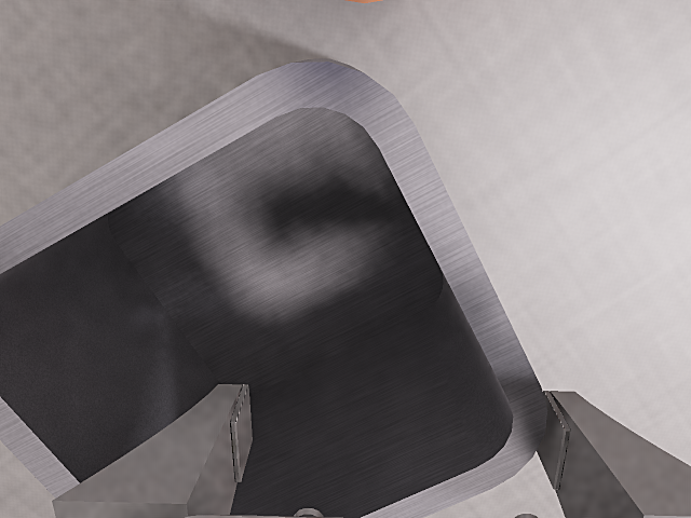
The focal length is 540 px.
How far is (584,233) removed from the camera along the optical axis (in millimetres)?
195

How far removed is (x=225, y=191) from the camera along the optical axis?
183 mm

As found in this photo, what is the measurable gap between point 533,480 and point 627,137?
0.482 ft

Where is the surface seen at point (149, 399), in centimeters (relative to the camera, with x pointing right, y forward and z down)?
(-5.9, 16.4, 4.3)

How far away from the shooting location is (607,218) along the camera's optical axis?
19.3cm

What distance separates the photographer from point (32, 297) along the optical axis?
138 mm

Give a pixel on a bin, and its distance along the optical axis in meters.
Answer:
[269, 308], 0.199 meters

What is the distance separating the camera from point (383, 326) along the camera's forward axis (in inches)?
7.98

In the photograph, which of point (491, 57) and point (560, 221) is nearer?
point (491, 57)

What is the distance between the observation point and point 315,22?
168 millimetres

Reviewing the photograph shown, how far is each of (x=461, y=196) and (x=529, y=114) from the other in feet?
0.113

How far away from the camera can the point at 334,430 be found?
16.6 cm

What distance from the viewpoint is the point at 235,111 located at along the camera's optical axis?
96 millimetres

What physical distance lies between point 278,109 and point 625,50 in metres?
0.134

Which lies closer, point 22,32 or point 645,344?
point 22,32

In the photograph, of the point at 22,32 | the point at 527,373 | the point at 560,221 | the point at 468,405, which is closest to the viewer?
the point at 527,373

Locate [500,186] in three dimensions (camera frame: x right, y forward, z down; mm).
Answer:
(54, 188, -25)

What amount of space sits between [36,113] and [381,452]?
151 mm
